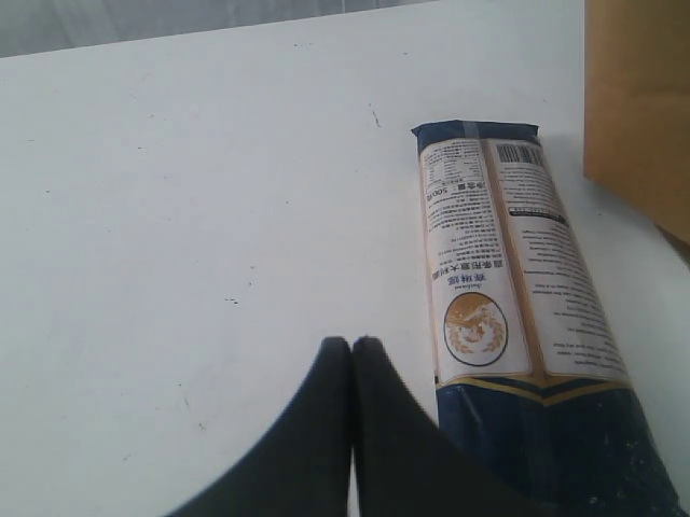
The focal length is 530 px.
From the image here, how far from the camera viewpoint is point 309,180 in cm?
42.2

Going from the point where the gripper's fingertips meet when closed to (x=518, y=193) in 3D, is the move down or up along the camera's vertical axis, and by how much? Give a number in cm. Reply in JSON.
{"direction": "up", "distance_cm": 5.6}

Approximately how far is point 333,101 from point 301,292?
9.59 inches

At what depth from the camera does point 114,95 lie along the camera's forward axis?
0.576 metres

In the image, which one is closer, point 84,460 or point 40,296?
point 84,460

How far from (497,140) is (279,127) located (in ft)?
0.691

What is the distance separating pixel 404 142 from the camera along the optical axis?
0.445 metres

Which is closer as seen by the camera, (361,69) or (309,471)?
(309,471)

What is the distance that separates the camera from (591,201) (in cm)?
36.4

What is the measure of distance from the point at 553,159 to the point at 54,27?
62.2 cm

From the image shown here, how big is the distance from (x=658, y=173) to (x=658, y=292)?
7.4cm

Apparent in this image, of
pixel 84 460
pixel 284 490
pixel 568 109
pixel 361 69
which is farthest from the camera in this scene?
pixel 361 69

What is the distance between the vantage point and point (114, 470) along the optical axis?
0.261m

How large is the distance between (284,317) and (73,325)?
0.134 m

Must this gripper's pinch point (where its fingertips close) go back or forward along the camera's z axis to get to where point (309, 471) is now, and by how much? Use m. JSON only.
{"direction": "back", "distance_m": 0.051}

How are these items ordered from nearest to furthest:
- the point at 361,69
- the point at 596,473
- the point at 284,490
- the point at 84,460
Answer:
the point at 284,490 < the point at 596,473 < the point at 84,460 < the point at 361,69

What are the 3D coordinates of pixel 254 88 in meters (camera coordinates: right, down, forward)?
(-0.091, -0.151, 0.550)

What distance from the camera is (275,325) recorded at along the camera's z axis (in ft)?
1.034

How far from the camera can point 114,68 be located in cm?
62.9

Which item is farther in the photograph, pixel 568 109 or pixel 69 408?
pixel 568 109

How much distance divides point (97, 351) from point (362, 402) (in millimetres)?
276

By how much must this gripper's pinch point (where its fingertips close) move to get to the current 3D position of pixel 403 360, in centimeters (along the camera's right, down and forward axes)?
(3.1, 3.6, 16.7)

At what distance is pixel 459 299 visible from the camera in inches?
10.58

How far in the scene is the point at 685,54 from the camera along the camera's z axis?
0.890 feet

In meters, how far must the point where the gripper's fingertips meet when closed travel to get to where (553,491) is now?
0.132

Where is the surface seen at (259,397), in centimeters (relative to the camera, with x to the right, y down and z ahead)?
(-4.4, 8.6, 28.0)

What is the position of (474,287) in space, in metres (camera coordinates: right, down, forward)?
(0.067, 0.027, 0.270)
